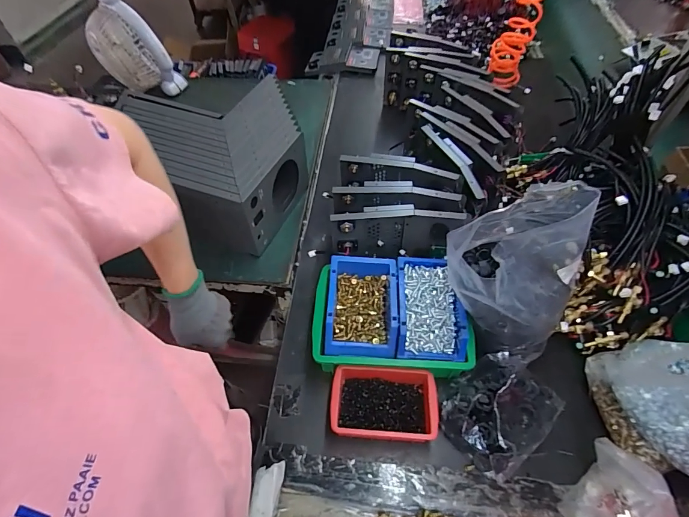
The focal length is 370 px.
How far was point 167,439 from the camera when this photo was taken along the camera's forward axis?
255 millimetres

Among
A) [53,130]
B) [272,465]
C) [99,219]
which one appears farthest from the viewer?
[272,465]

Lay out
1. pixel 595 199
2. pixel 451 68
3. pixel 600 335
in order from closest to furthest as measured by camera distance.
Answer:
pixel 595 199
pixel 600 335
pixel 451 68

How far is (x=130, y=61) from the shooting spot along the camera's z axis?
1.093m

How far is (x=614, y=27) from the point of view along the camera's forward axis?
4.371 feet

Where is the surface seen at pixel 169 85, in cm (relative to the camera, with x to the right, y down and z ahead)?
(-55.8, -55.0, 116.2)

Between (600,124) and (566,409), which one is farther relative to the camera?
(600,124)

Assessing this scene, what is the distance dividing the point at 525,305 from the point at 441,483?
0.278 meters

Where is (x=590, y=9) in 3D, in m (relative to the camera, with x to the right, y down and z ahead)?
(0.970, -0.984, 1.442)

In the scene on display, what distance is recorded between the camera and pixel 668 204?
633 mm

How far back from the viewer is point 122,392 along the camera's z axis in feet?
0.741

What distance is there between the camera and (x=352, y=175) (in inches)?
28.70

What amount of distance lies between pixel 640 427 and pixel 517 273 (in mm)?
260

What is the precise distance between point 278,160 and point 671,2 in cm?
176.4

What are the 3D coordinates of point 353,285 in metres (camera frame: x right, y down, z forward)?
(0.016, 0.047, 0.624)

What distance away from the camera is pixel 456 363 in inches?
21.53

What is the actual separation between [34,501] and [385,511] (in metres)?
0.450

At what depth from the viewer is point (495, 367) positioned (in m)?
0.563

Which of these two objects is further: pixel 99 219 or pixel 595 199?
pixel 595 199

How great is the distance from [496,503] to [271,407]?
0.351 meters

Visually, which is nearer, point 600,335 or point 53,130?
point 53,130

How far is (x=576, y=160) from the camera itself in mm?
736

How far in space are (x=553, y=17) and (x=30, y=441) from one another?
1.771 metres
